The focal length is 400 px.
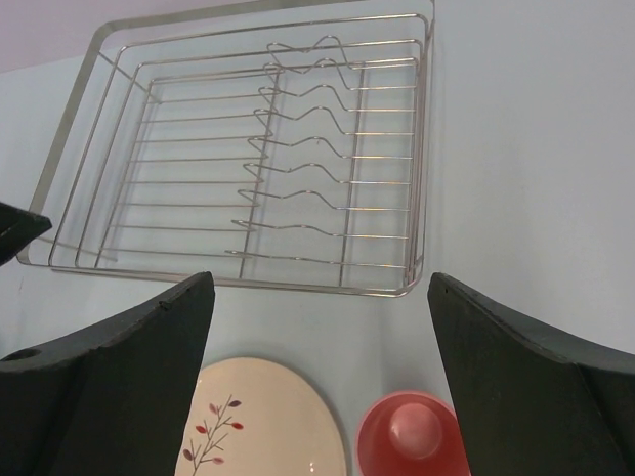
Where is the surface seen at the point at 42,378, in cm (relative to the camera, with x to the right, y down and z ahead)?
(-4.2, 2.1, 6.1)

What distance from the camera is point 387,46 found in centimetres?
50.0

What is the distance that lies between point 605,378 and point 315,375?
14.12 inches

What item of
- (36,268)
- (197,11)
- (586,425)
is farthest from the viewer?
(197,11)

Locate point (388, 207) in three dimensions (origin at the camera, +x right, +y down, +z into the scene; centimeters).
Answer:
(7.6, -3.5, 43.0)

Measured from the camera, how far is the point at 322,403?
0.377 metres

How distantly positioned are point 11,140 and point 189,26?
33.5 cm

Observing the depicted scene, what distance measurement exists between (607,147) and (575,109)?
0.054 meters

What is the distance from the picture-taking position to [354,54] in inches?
20.04

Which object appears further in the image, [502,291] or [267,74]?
[267,74]

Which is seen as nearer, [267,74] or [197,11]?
[267,74]

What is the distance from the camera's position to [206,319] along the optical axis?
14.2cm

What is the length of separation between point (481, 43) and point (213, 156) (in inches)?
13.92

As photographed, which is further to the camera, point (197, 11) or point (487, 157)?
point (197, 11)

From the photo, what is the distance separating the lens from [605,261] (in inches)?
14.18

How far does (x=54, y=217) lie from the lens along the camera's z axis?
0.546 meters

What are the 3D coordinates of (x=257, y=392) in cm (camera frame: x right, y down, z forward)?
(-6.0, 15.3, 39.9)

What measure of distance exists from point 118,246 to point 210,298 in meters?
0.411

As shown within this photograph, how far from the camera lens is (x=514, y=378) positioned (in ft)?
0.273

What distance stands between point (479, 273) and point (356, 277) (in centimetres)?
12.0

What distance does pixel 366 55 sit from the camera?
504 millimetres

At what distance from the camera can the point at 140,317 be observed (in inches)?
3.89

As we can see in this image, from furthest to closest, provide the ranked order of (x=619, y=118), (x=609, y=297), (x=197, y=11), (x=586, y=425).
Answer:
(x=197, y=11), (x=619, y=118), (x=609, y=297), (x=586, y=425)
